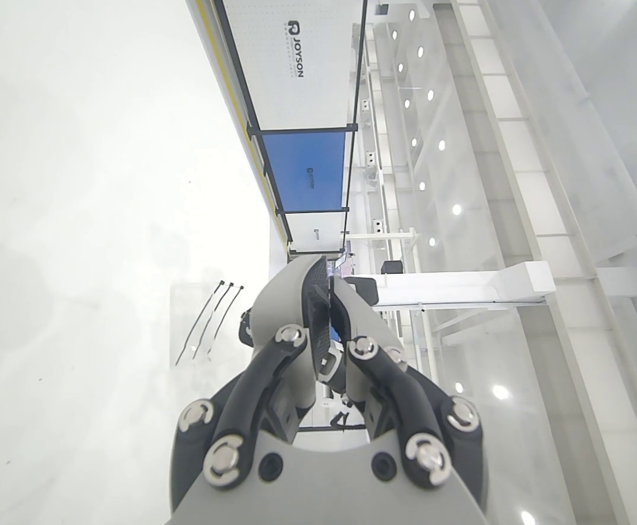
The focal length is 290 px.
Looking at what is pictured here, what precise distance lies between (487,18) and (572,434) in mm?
5140

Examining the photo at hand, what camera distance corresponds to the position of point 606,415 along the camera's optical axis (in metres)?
1.985

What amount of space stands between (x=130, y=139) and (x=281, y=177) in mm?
3099

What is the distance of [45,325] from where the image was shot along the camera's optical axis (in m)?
0.161

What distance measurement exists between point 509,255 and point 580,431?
6.591ft

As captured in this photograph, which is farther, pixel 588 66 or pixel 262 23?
pixel 588 66

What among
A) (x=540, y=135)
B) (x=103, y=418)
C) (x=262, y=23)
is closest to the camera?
(x=103, y=418)

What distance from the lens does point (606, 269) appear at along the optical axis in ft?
7.679

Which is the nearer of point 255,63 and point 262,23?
point 262,23

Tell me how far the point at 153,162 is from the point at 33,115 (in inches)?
4.71

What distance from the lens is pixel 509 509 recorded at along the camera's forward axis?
298.1cm

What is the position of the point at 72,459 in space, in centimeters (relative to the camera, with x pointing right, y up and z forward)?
(-15.9, -12.7, 16.6)

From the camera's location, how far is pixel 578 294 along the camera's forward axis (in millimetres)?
2407

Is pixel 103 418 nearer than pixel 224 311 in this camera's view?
Yes

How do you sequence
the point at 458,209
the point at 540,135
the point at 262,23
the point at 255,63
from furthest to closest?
the point at 458,209 > the point at 540,135 > the point at 255,63 > the point at 262,23

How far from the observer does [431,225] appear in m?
5.091

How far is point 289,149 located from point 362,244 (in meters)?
3.201

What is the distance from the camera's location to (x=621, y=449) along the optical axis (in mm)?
1872

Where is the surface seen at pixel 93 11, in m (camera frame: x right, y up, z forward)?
(-0.166, 0.185, 0.200)

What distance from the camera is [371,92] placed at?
587.6cm

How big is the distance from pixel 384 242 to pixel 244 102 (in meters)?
4.085

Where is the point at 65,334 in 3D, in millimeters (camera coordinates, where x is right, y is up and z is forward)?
(-163, -46, 173)

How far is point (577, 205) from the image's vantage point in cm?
264.2
